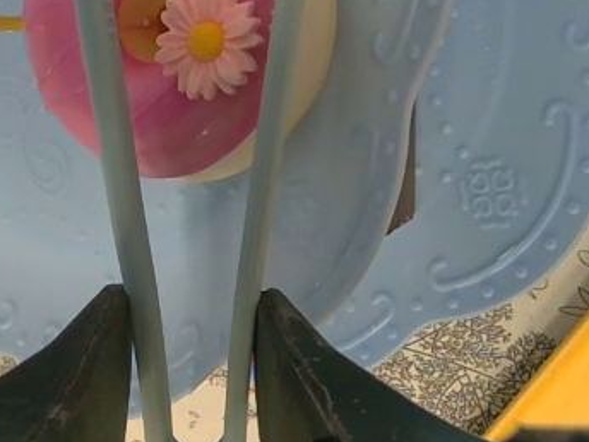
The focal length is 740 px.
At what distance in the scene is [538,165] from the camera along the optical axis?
0.785 feet

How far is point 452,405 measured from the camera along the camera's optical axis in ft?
0.928

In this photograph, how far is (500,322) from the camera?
26.8 cm

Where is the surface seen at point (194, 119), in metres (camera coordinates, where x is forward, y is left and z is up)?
(0.127, 0.018, 0.018)

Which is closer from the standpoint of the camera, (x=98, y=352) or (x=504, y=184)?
(x=98, y=352)

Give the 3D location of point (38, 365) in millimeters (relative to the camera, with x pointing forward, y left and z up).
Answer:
(94, 34, -19)

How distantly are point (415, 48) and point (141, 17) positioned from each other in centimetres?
4.7

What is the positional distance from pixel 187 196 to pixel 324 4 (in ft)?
0.197

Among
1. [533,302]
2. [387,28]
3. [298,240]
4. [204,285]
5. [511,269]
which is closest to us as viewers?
[387,28]

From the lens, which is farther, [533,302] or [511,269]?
[533,302]

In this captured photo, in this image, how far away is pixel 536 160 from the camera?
24.0 cm

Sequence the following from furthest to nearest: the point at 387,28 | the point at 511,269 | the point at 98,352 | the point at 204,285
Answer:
the point at 511,269
the point at 204,285
the point at 387,28
the point at 98,352

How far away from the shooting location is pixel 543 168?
23.8 centimetres

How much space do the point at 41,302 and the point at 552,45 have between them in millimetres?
169

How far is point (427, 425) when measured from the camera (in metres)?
0.078

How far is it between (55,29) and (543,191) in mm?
163

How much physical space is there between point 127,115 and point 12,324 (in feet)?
0.378

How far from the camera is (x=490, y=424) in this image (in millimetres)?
279

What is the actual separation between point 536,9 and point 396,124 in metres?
0.123

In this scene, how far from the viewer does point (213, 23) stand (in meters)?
0.117

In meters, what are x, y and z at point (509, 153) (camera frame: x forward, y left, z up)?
(0.246, -0.067, 0.022)

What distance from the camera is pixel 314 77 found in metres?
0.137

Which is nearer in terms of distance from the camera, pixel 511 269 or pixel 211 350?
pixel 211 350
